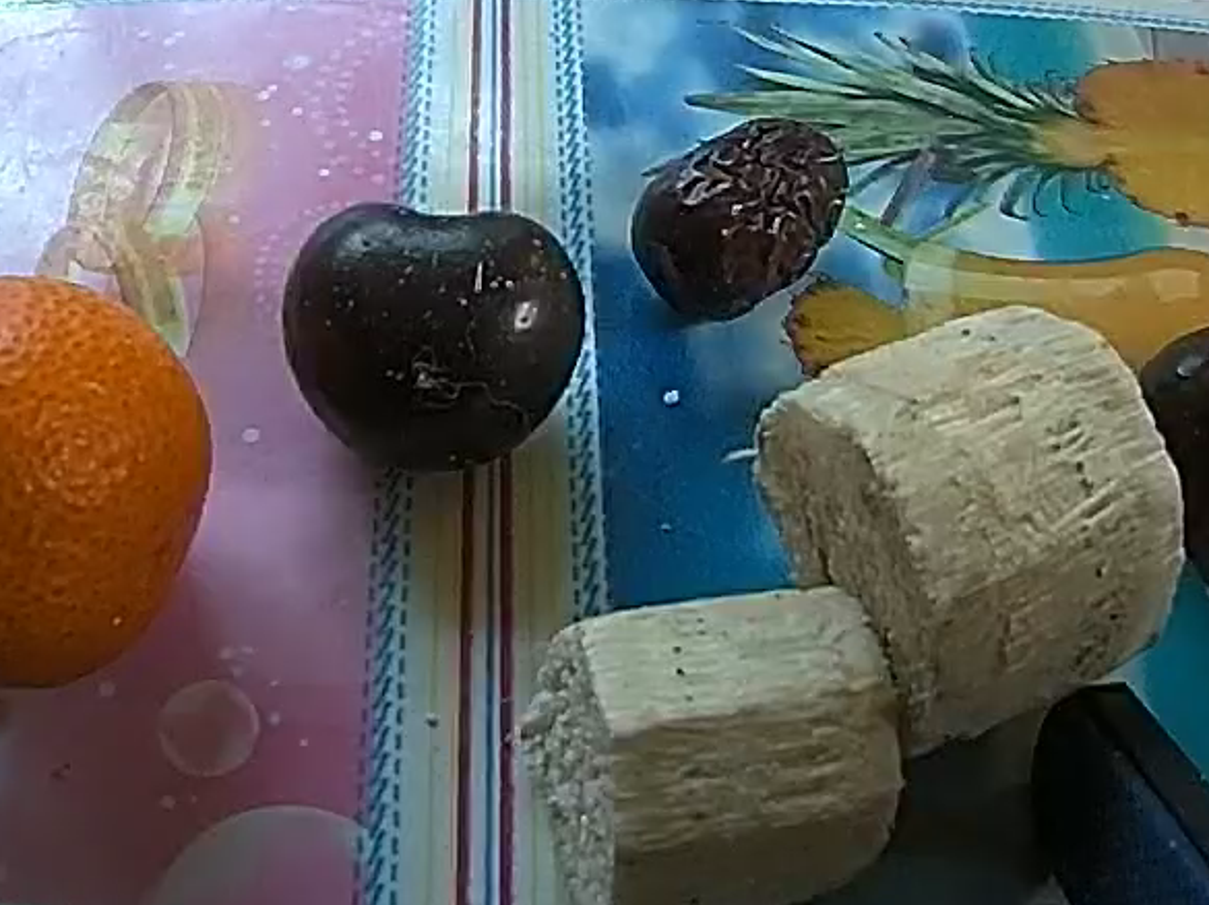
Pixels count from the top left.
Would pulling the orange @ (21, 505) toward the red date @ (738, 213) mean dragging it to the right in the image?
=> yes
Which of the red date @ (738, 213) or the dark plum @ (435, 335) does not have the other one to its right, from the camera's view?
=> the red date
Cropping away the half of the image without the orange @ (21, 505), which half would be kept, right or left?
=> left
If pixel rows were numbered from the bottom of the photo upward, which of the orange @ (21, 505) or the dark plum @ (435, 335) would sit on a lower-numbered row?
=> the orange
